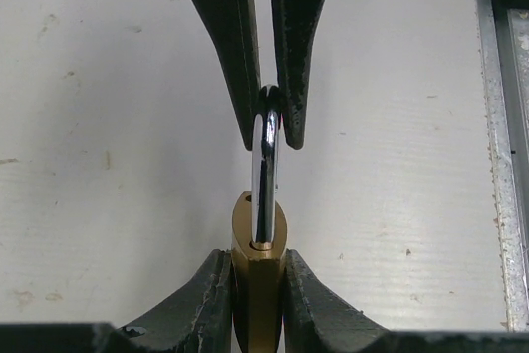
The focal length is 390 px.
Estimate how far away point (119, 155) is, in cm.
18.5
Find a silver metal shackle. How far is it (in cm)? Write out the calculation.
Position in the image: (269, 114)
Opposite edges: (259, 249), (269, 86)
Size in pixels = sqrt((269 - 259)^2 + (249 - 86)^2) = 163 px
Physical size: about 4.5 cm
Depth = focal length * physical size / size in pixels = 390 * 4.5 / 163 = 10.8 cm
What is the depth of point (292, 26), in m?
0.09
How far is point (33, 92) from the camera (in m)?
0.20
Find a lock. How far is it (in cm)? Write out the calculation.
Position in the image: (260, 228)
Opposite edges: (232, 225), (286, 225)
Size in pixels = 286 - 232 = 54 px
Physical size: about 1.6 cm
Depth = focal length * physical size / size in pixels = 390 * 1.6 / 54 = 11.6 cm
